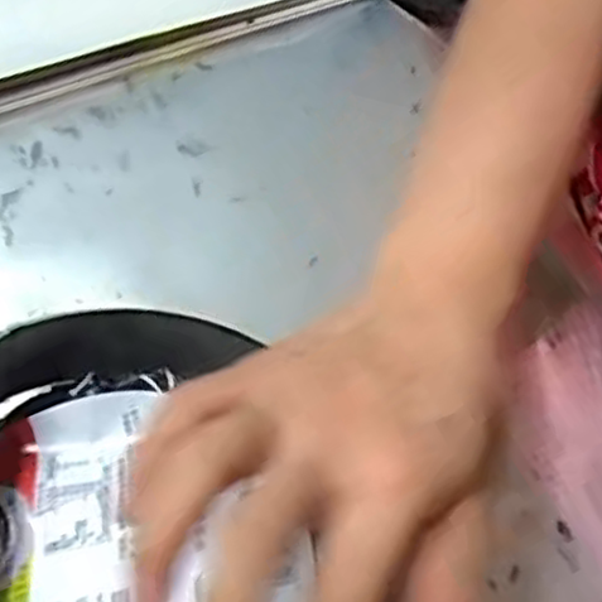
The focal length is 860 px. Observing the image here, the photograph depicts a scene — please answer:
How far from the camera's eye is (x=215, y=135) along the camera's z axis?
0.46m

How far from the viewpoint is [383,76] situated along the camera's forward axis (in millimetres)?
482

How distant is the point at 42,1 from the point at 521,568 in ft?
1.49

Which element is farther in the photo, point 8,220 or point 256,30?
point 256,30

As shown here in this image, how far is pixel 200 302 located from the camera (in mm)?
420

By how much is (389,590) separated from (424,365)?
0.07m

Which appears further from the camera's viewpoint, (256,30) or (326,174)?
(256,30)

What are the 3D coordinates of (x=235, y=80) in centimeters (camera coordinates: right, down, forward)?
(-3.8, -12.7, 48.5)

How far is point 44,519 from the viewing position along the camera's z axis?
0.33 meters

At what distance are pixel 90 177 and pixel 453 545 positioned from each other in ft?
0.88

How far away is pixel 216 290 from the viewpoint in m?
0.42

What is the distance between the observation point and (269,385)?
0.960ft

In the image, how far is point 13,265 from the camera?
42.9 centimetres

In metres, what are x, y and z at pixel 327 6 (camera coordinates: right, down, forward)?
(0.016, -0.178, 0.510)

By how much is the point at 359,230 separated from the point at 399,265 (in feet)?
0.36

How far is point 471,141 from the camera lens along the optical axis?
1.080 feet

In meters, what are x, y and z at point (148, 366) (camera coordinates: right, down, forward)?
(-0.063, 0.026, 0.356)

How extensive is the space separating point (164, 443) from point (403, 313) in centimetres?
9.4

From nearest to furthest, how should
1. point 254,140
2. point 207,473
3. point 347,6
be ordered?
point 207,473, point 254,140, point 347,6

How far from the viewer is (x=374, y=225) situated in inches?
16.96

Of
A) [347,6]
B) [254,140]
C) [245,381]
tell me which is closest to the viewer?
[245,381]

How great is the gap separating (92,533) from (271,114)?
247 mm

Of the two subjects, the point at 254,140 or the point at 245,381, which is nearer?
the point at 245,381
